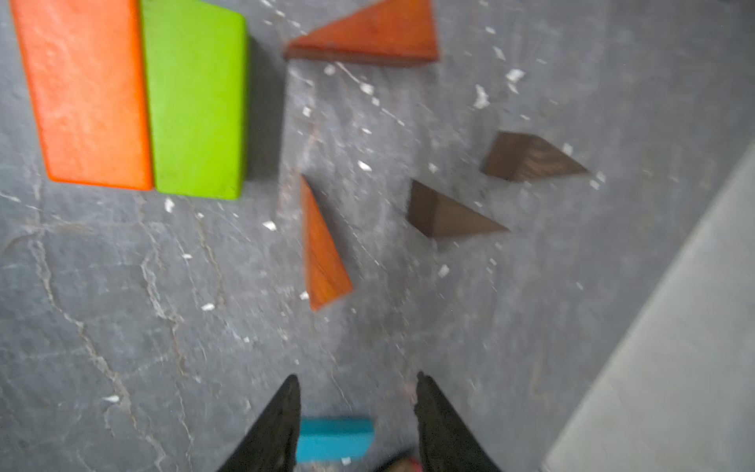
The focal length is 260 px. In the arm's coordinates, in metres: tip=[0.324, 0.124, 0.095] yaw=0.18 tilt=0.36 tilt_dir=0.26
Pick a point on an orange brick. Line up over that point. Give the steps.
Orange brick: pixel (85, 94)
Where the gripper would land: (331, 299)
Error right in the image: about -0.072 m
Error up in the image: about 0.088 m
Image right, in the arm's axes = (cos(yaw), sin(yaw)) = (cos(0.18), sin(0.18)) = (0.984, 0.179)
Image up, in the arm's axes = (-sin(yaw), cos(yaw)) = (-0.179, 0.984)
Move = error right * image right + error up * image up = -0.072 * (0.984, 0.179) + 0.088 * (-0.179, 0.984) = (-0.087, 0.074) m
Goal = tip + move = (0.324, 0.124) + (-0.087, 0.074) = (0.237, 0.198) m
Length of the move = sqrt((-0.087)^2 + 0.074^2) = 0.114 m
Lined up before moving (within 0.02 m)? 0.114 >= 0.02, so no
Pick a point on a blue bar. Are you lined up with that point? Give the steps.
Blue bar: pixel (335, 436)
Where the gripper would land: (331, 299)
Error right in the image: about 0.001 m
Error up in the image: about -0.144 m
Image right, in the arm's axes = (cos(yaw), sin(yaw)) = (cos(0.18), sin(0.18)) = (0.984, 0.179)
Image up, in the arm's axes = (-sin(yaw), cos(yaw)) = (-0.179, 0.984)
Move = error right * image right + error up * image up = 0.001 * (0.984, 0.179) + (-0.144) * (-0.179, 0.984) = (0.027, -0.142) m
Goal = tip + move = (0.324, 0.124) + (0.027, -0.142) = (0.351, -0.018) m
Length of the move = sqrt(0.027^2 + (-0.142)^2) = 0.145 m
Lined up (within 0.02 m)? 0.145 >= 0.02, so no
